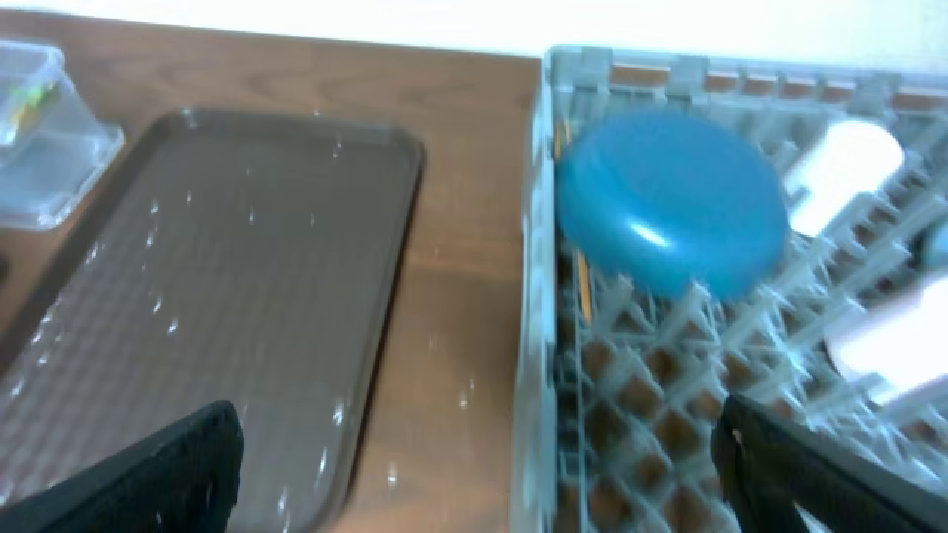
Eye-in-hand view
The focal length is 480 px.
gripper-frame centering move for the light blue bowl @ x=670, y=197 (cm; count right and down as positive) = (14.7, 3.2)
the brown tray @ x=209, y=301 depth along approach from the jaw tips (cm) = 28.7
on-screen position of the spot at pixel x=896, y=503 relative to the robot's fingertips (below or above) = below
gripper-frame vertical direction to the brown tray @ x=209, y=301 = down
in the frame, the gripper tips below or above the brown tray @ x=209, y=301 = below
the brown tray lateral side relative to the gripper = left
